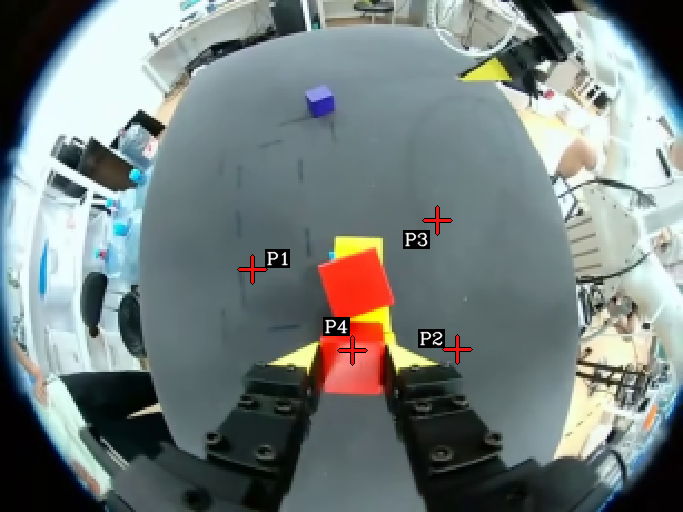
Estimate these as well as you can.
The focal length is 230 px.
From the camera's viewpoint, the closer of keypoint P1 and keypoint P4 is keypoint P4.
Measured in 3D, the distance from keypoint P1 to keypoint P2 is 24.3 centimetres.
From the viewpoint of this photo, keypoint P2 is 21.3 centimetres away.
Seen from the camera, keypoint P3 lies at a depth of 23.5 centimetres.
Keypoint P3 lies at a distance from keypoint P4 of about 18.6 centimetres.
